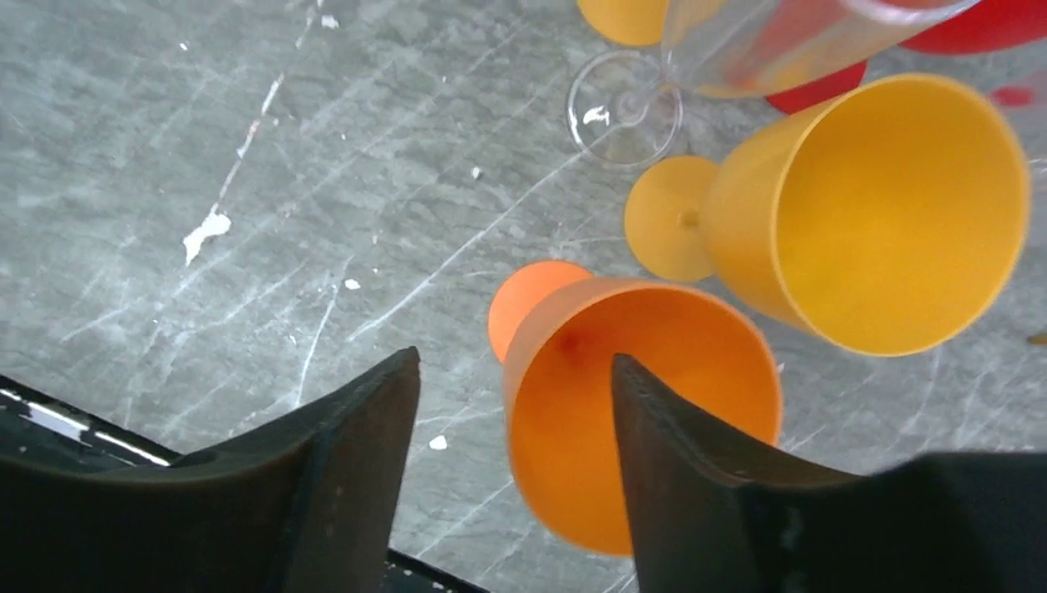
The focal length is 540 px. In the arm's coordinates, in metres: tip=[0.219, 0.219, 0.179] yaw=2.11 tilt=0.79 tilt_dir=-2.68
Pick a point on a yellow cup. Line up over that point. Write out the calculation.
Yellow cup: at (867, 203)
Going straight down, the gripper lands at: (503, 301)
Gap right in the image ≈ 0.141 m
Gap up in the image ≈ 0.049 m
Image right, in the arm's axes = (cos(yaw), sin(yaw)) = (cos(2.11), sin(2.11)) = (-0.513, 0.858)
Image up, in the arm's axes = (-sin(yaw), cos(yaw)) = (-0.858, -0.513)
Move = gap right · image right + gap up · image up = 0.141 · (-0.513, 0.858) + 0.049 · (-0.858, -0.513) = (-0.114, 0.096) m
Goal = tip + move = (0.219, 0.219) + (-0.114, 0.096) = (0.105, 0.315) m
Distance to move = √((-0.114)² + 0.096²) = 0.149 m
Lined up to begin with (within 0.02 m)? 0.149 ≥ 0.02, so no
